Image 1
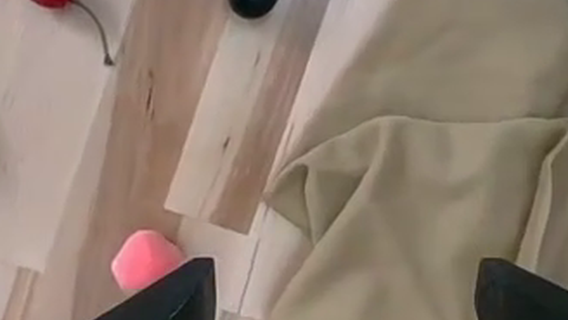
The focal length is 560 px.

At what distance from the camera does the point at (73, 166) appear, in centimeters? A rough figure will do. 27cm
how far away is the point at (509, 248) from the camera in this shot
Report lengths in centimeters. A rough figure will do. 28cm
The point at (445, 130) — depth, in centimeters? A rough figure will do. 29cm
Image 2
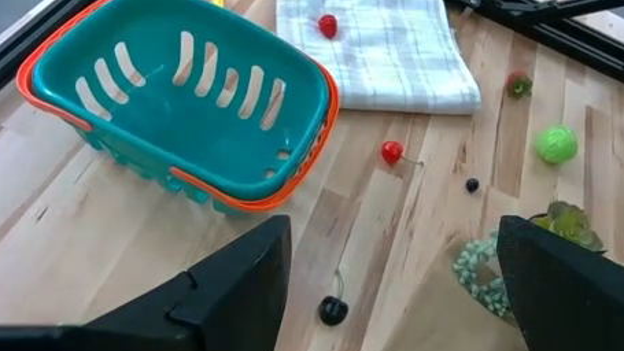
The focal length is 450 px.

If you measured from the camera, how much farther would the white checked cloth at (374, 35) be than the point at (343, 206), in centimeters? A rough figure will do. 10cm
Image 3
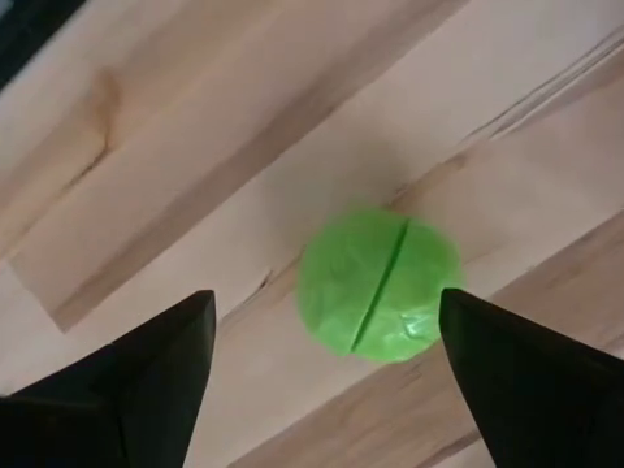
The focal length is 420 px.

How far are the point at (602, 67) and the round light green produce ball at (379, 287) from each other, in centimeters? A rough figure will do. 11cm
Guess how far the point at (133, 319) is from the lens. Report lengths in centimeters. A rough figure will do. 17cm
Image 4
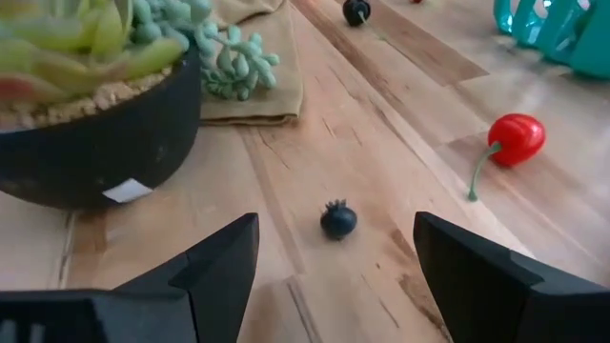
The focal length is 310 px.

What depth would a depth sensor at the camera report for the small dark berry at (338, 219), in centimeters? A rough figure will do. 13cm
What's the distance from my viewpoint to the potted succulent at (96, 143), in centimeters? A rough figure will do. 10cm
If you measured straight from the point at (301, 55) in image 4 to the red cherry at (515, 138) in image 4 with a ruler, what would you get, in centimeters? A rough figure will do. 16cm
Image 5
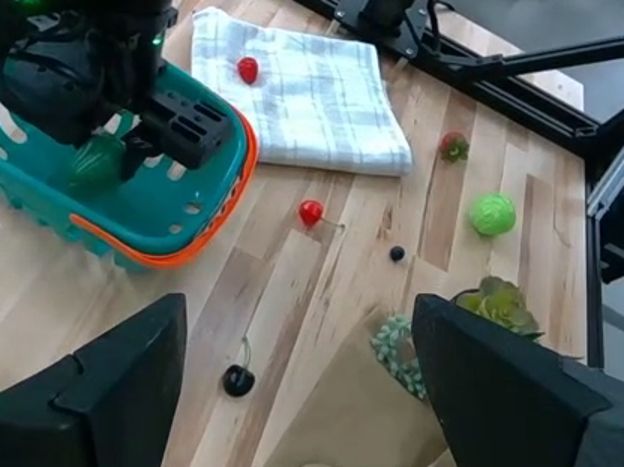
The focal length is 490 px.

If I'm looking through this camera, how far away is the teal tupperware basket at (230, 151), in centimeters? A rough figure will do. 41cm
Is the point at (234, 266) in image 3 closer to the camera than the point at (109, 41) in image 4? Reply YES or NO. NO
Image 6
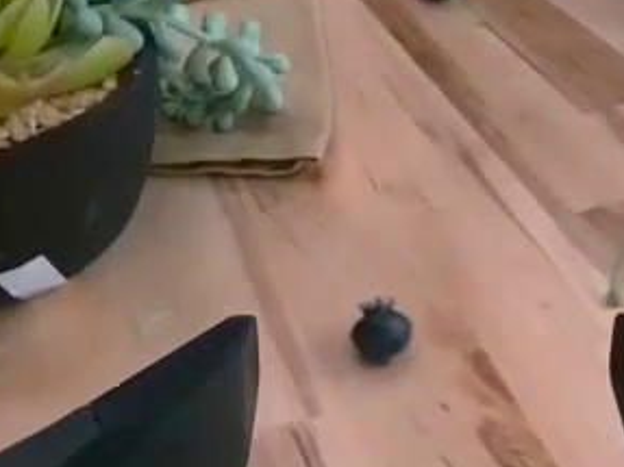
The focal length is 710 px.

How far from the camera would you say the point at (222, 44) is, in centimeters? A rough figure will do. 20cm
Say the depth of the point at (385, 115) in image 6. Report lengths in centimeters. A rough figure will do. 26cm
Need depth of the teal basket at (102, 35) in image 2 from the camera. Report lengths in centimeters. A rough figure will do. 42cm
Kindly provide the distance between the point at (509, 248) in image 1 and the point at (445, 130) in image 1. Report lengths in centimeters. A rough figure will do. 7cm
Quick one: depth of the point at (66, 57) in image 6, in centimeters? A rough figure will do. 17cm
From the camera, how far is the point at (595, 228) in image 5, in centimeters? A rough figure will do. 69cm
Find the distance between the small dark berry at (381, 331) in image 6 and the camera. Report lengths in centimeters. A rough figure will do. 17cm
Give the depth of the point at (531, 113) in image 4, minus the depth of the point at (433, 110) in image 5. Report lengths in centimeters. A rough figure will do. -49cm
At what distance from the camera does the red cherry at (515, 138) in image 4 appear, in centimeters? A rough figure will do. 15cm
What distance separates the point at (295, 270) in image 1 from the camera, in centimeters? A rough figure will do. 29cm
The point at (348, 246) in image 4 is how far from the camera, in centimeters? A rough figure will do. 13cm
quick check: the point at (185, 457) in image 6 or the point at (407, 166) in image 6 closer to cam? the point at (185, 457) in image 6
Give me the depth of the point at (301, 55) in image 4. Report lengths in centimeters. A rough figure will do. 24cm
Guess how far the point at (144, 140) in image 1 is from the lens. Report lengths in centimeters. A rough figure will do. 28cm
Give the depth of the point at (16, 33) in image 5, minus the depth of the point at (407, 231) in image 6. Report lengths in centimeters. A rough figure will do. 4cm
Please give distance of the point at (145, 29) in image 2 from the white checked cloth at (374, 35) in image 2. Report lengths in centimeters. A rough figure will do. 27cm
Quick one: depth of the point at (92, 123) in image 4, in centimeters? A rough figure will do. 10cm
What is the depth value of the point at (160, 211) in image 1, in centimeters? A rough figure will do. 28cm
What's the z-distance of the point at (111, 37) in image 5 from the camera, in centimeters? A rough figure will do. 27cm
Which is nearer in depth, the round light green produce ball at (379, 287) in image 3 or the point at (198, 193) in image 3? the round light green produce ball at (379, 287) in image 3
